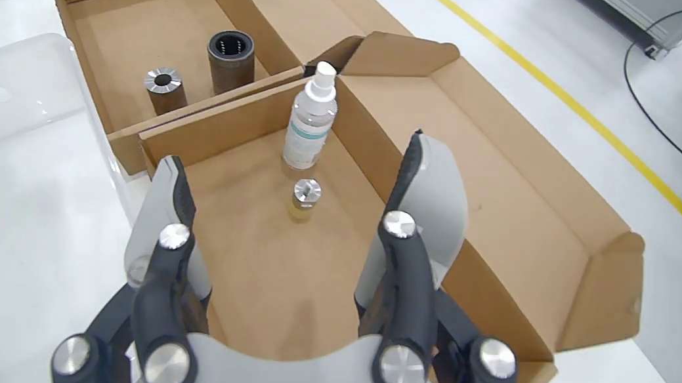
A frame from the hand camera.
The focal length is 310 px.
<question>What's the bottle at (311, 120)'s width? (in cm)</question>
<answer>3.9</answer>
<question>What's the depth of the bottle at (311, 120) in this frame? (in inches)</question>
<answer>10.9</answer>
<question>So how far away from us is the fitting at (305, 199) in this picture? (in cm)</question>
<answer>29.0</answer>
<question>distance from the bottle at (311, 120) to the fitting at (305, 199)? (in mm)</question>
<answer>72</answer>
